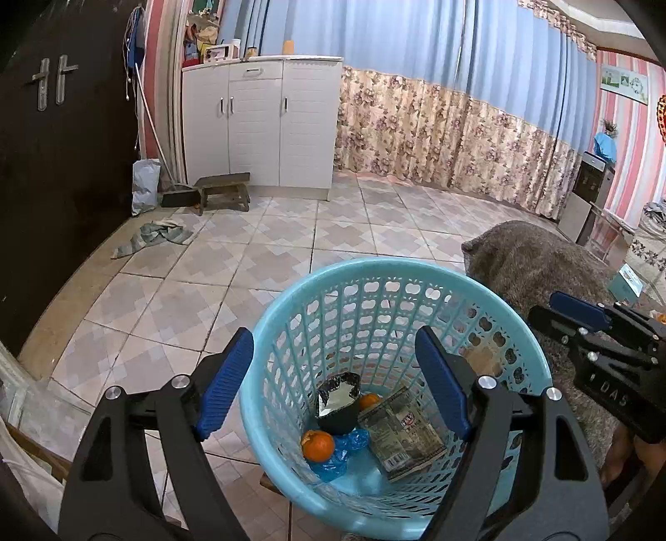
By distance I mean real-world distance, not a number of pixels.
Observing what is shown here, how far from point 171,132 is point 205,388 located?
174.9cm

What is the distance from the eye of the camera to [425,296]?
27.0 centimetres

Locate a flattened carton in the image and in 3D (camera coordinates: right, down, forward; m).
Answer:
[402, 433], at (0.094, 0.224, 0.281)

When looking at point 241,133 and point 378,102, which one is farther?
point 378,102

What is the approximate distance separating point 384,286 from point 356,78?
203.2cm

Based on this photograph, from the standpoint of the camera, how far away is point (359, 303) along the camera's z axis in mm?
275

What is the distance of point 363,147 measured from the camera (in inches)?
78.86

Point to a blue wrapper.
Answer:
[337, 454]

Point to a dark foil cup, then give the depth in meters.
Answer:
(338,401), 0.297 meters

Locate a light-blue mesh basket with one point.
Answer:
[291,299]

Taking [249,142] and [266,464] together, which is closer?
[266,464]

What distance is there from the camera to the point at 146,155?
1255 millimetres

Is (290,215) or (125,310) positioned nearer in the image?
(125,310)

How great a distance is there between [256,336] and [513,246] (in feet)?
1.378

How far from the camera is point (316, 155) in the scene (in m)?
1.471

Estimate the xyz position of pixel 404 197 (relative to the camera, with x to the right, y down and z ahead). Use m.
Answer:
(0.555, -0.518, 1.876)

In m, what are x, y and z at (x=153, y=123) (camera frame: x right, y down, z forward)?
(-1.125, -0.894, 1.148)

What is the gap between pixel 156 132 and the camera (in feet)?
3.905

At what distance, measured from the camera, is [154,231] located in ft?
3.716

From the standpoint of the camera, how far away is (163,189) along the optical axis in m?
1.419

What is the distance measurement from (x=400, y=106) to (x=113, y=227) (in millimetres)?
2256
